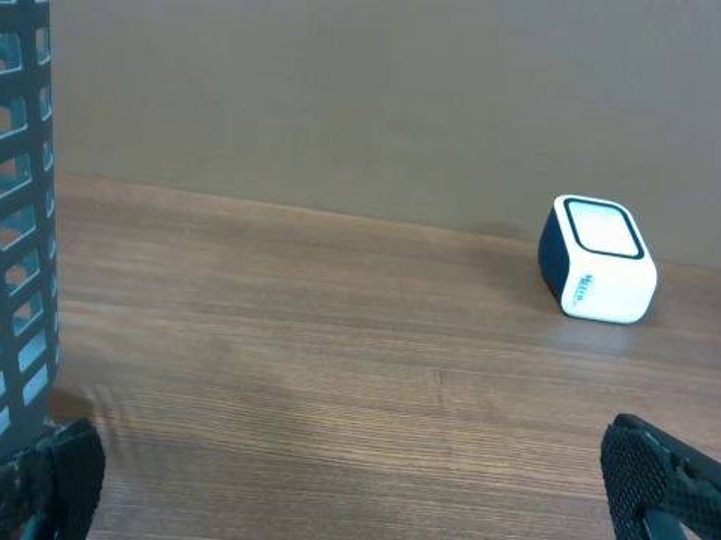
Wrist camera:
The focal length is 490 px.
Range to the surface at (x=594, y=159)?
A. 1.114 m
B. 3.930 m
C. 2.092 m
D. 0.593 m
D
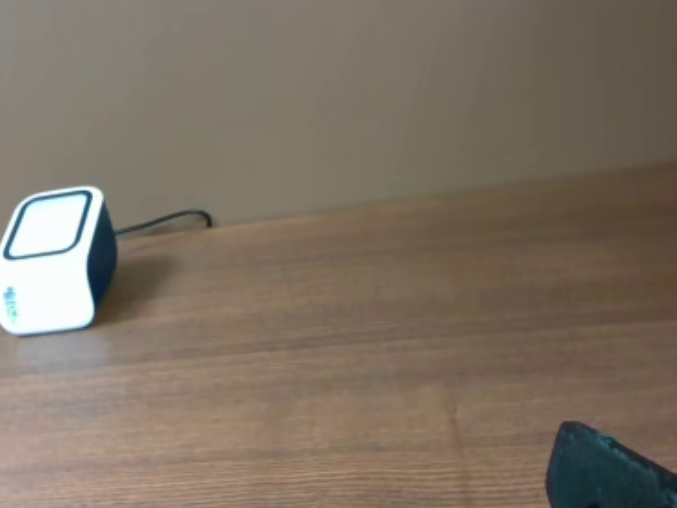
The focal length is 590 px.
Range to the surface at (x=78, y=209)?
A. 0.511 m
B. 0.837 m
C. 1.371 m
A
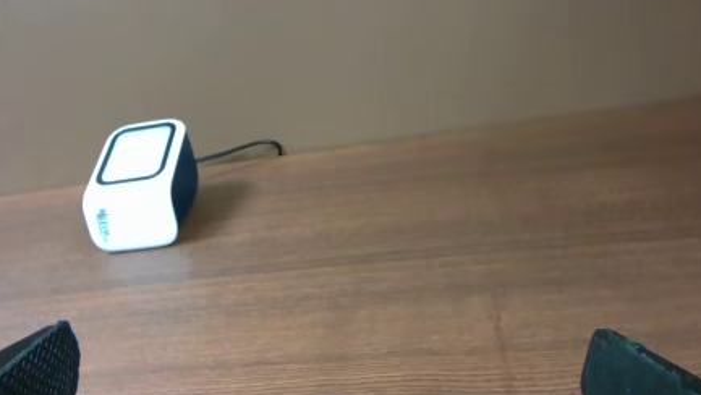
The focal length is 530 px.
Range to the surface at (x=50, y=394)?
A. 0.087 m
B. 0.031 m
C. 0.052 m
A
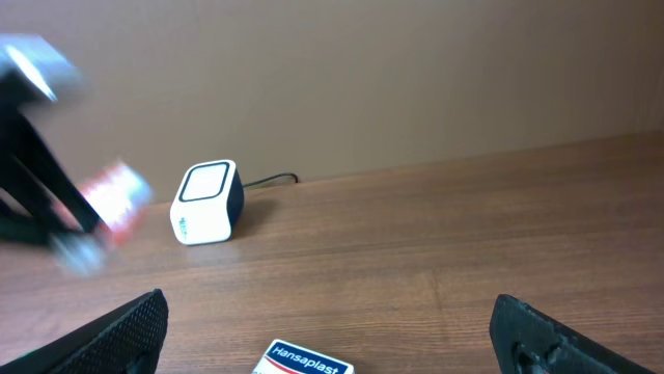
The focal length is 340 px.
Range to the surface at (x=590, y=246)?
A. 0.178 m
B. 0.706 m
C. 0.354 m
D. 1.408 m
C
